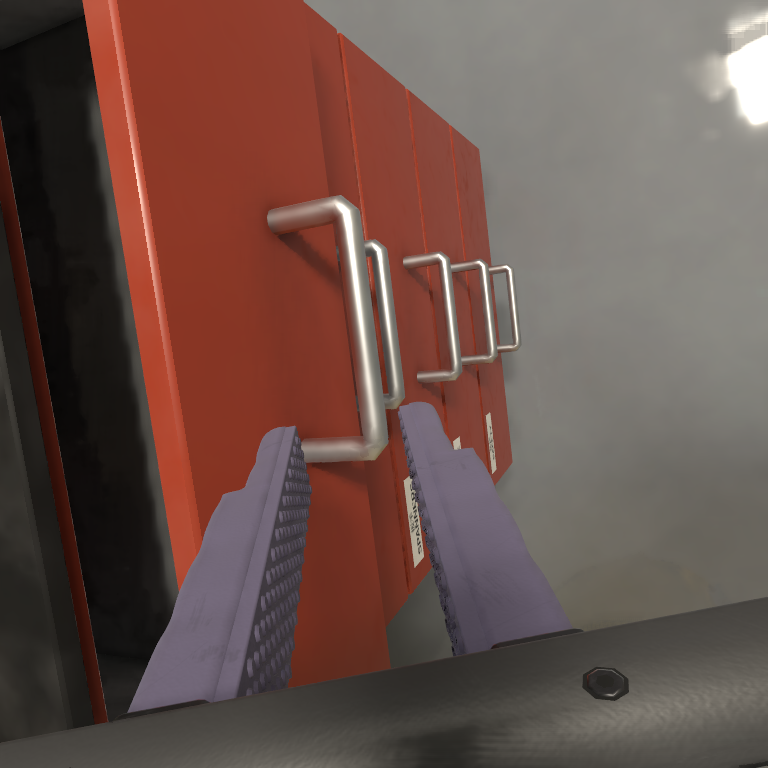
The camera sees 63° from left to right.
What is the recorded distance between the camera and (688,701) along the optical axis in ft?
0.206

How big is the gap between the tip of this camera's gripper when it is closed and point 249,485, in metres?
0.052

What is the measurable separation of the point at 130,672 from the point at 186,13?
391 millimetres

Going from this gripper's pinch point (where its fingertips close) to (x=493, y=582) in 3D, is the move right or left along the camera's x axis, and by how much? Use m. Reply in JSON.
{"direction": "right", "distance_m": 0.028}

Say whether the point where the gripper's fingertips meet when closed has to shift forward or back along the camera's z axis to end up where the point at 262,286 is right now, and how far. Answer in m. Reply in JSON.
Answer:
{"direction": "forward", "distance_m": 0.076}

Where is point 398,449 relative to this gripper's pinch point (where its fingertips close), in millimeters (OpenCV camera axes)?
(22, 36, 341)

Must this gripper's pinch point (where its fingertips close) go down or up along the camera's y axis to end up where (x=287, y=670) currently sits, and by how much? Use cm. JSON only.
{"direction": "down", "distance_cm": 3.5}

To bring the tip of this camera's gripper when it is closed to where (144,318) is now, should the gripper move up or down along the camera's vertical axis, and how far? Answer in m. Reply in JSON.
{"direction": "up", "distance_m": 0.045}

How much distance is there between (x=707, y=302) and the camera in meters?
0.914

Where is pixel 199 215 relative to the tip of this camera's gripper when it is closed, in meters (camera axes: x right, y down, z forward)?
(-0.062, -0.087, 0.039)

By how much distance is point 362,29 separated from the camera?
105.3 centimetres

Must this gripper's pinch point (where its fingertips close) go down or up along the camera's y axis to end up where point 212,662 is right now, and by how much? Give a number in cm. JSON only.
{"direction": "down", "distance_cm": 2.2}

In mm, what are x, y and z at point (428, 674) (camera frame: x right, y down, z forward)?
(5, 33, 73)

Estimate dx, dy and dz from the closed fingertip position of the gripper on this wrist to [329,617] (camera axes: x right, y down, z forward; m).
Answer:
(-0.018, 0.096, 0.108)

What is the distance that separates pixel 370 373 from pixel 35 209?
284 mm

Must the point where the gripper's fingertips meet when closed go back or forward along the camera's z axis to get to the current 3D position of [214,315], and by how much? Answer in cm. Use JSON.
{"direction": "forward", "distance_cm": 4.3}

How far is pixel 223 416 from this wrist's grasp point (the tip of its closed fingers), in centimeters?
7.0

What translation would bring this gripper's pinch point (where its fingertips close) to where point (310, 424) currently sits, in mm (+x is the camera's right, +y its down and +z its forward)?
(-27, -1, 106)

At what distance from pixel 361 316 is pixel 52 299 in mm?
257

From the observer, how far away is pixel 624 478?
3.255 ft
